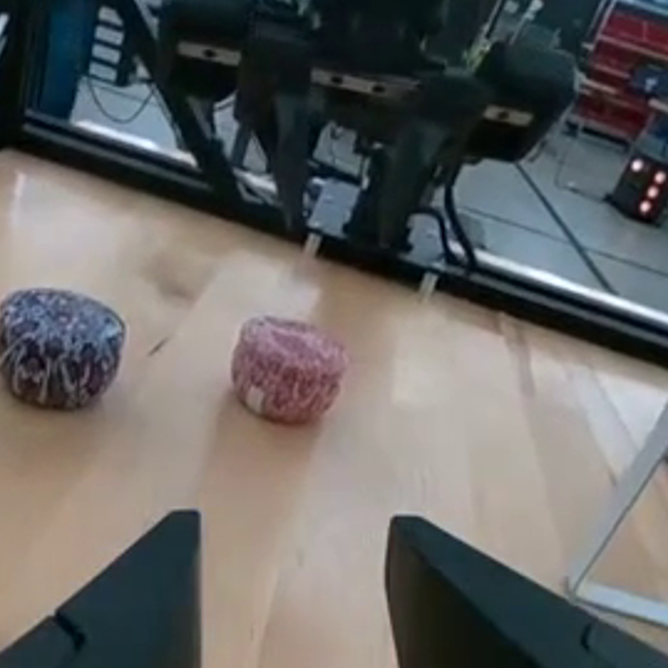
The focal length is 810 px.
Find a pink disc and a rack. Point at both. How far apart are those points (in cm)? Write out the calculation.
Pink disc: at (289, 358), depth ≈ 42.3 cm
Rack: at (659, 23), depth ≈ 397.0 cm
Difference in the image plane ≈ 284.7 cm
Depth difference = 397.0 - 42.3 = 354.7 cm
Straight-line distance = sqrt(difference in the image plane^2 + depth difference^2) = sqrt(284.7^2 + 354.7^2) = 454.8 cm
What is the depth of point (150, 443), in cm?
38.8
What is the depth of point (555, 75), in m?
0.377
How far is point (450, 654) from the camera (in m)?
0.083
